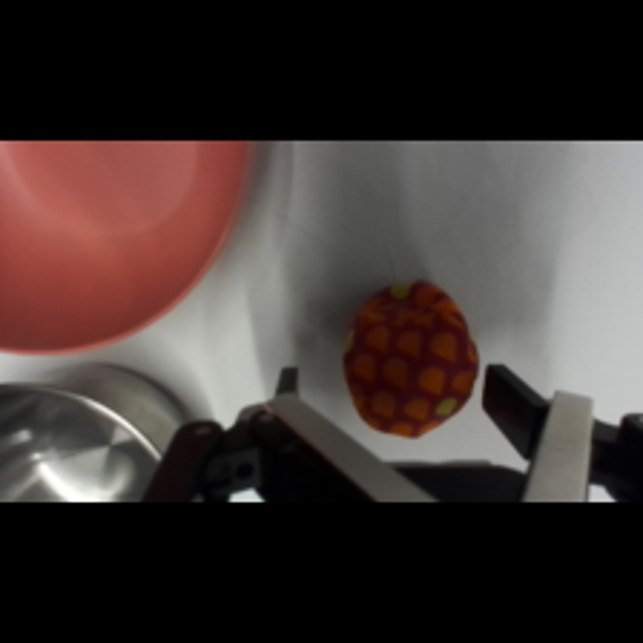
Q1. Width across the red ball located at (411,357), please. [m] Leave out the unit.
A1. 0.050

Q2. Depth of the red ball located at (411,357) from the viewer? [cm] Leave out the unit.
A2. 13.2

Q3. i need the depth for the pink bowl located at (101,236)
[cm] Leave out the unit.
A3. 17.3

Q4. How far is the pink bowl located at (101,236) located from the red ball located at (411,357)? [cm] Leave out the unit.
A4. 16.0

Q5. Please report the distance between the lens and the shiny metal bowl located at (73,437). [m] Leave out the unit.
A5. 0.209

